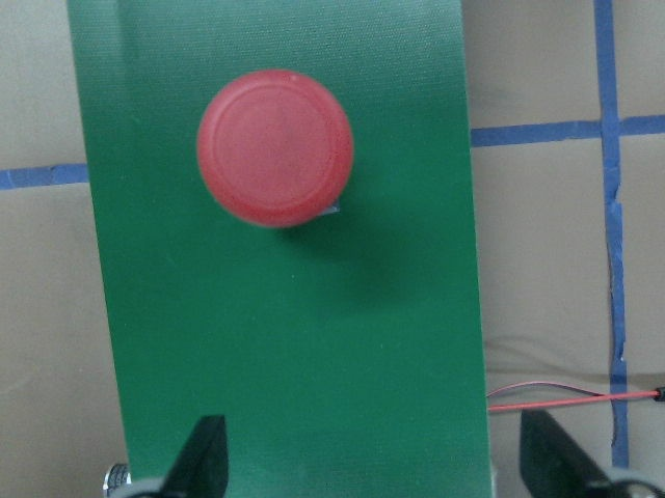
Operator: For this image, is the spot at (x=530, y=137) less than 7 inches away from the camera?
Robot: nope
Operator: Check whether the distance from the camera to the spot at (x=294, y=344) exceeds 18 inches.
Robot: nope
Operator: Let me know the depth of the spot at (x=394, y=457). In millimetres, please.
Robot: 201 millimetres
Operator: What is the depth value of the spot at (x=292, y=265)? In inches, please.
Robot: 7.5 inches
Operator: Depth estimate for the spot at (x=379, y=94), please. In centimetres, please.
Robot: 18.7 centimetres
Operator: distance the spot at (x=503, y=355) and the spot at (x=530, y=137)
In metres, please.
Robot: 0.122 metres
